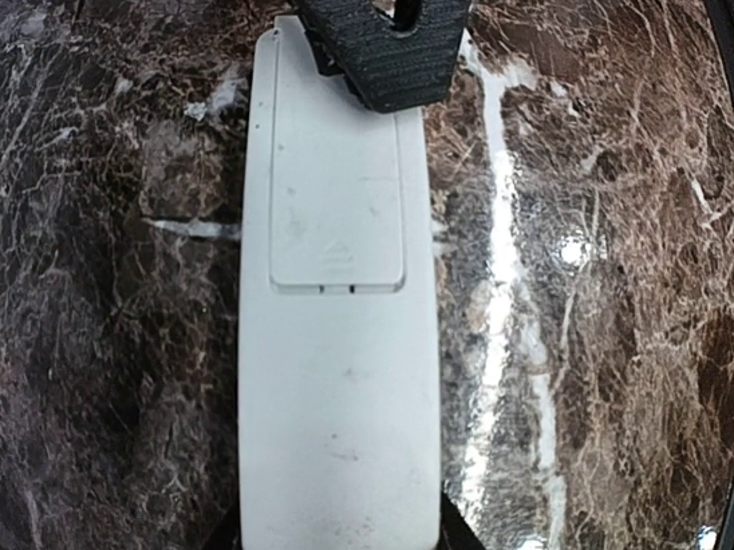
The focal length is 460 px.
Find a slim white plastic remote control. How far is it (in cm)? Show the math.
Location: (338, 390)
Edges: (239, 303), (435, 303)
Size in the image = 435 − 239 = 196 px
Physical size ≈ 3.4 cm
Depth = focal length × physical size / size in the image = 460 × 3.4 / 196 = 8.0 cm
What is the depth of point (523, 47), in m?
0.114
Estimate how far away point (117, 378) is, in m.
0.100
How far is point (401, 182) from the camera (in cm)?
8.3
